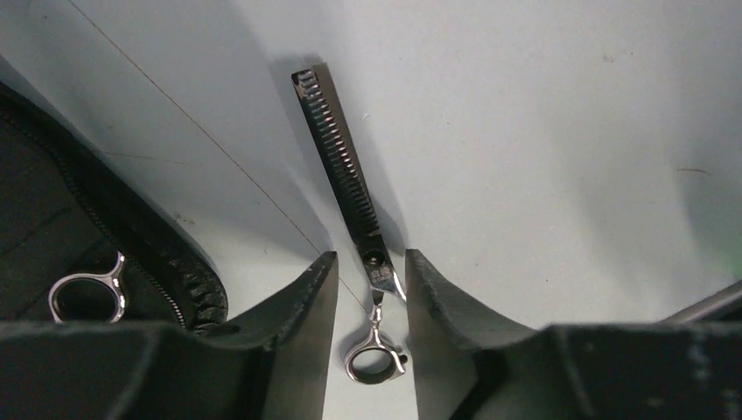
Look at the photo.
<question>distance from fingertips to the black zip case at (53, 219) in mm?</question>
<answer>110</answer>
